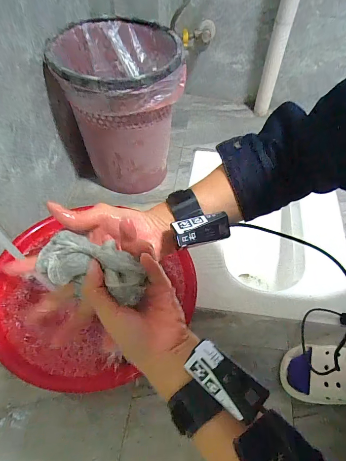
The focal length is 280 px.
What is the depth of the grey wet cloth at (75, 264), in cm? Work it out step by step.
Opposite edges: (36, 257), (147, 283)
Real size ≈ 11.5 cm
Size in the image = √((147 - 36)² + (283 - 257)²) = 114 px
Depth = focal length × real size / size in the image = 280 × 11.5 / 114 = 28.2 cm
